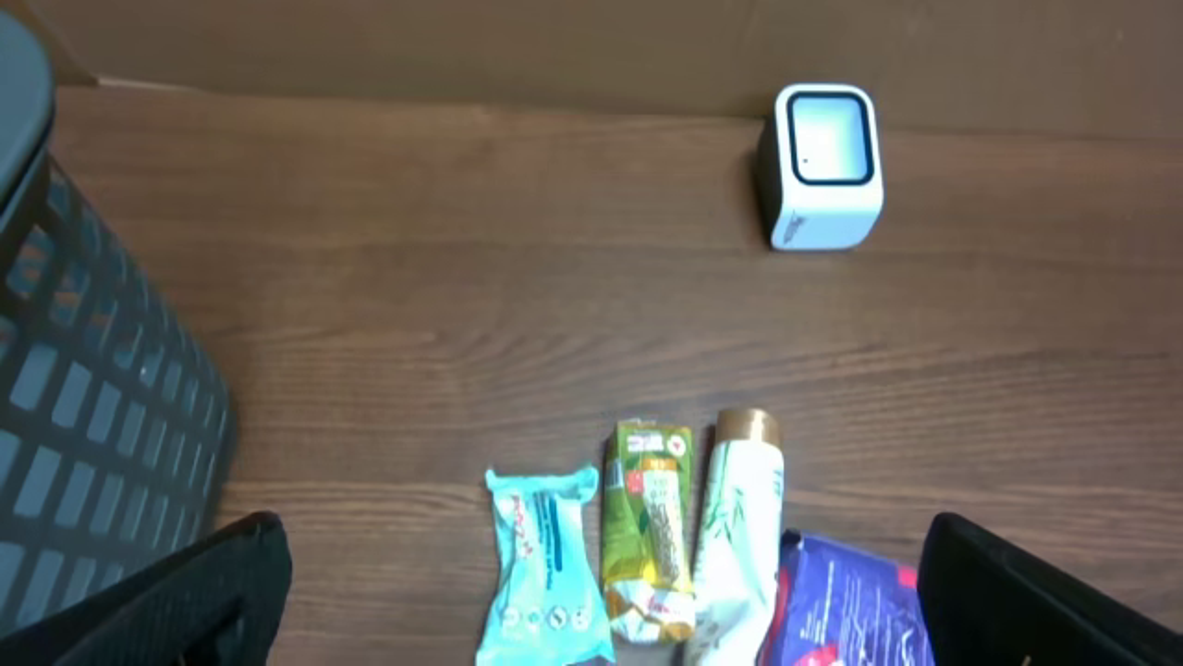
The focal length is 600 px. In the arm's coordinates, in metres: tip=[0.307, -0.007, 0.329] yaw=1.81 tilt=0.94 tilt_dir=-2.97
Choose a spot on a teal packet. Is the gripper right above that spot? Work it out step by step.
Teal packet: at (546, 591)
Going straight down, the gripper lands at: (546, 623)
Gap right in the image ≈ -0.001 m
Gap up in the image ≈ 0.019 m
Image right, in the arm's axes = (cos(yaw), sin(yaw)) = (cos(1.81), sin(1.81)) = (-0.237, 0.972)
Image up, in the arm's axes = (-sin(yaw), cos(yaw)) = (-0.972, -0.237)
Move = gap right × image right + gap up × image up = -0.001 × (-0.237, 0.972) + 0.019 × (-0.972, -0.237) = (-0.018, -0.005) m
Goal = tip + move = (0.307, -0.007) + (-0.018, -0.005) = (0.289, -0.012) m
Distance to move = √((-0.018)² + (-0.005)²) = 0.019 m
Lined up (within 0.02 m)? 0.019 < 0.02, so yes
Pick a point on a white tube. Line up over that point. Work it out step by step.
White tube: at (734, 528)
Going straight down, the gripper lands at: (546, 623)
Gap right in the image ≈ 0.119 m
Gap up in the image ≈ 0.056 m
Image right, in the arm's axes = (cos(yaw), sin(yaw)) = (cos(1.81), sin(1.81)) = (-0.237, 0.972)
Image up, in the arm's axes = (-sin(yaw), cos(yaw)) = (-0.972, -0.237)
Move = gap right × image right + gap up × image up = 0.119 × (-0.237, 0.972) + 0.056 × (-0.972, -0.237) = (-0.083, 0.102) m
Goal = tip + move = (0.307, -0.007) + (-0.083, 0.102) = (0.224, 0.095) m
Distance to move = √((-0.083)² + 0.102²) = 0.132 m
Lined up before moving (within 0.02 m)? 0.132 ≥ 0.02, so no
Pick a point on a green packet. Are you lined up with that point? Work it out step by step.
Green packet: at (646, 528)
Going straight down, the gripper lands at: (546, 623)
Gap right in the image ≈ 0.061 m
Gap up in the image ≈ 0.055 m
Image right, in the arm's axes = (cos(yaw), sin(yaw)) = (cos(1.81), sin(1.81)) = (-0.237, 0.972)
Image up, in the arm's axes = (-sin(yaw), cos(yaw)) = (-0.972, -0.237)
Move = gap right × image right + gap up × image up = 0.061 × (-0.237, 0.972) + 0.055 × (-0.972, -0.237) = (-0.068, 0.046) m
Goal = tip + move = (0.307, -0.007) + (-0.068, 0.046) = (0.239, 0.039) m
Distance to move = √((-0.068)² + 0.046²) = 0.082 m
Lined up (within 0.02 m)? 0.082 ≥ 0.02, so no
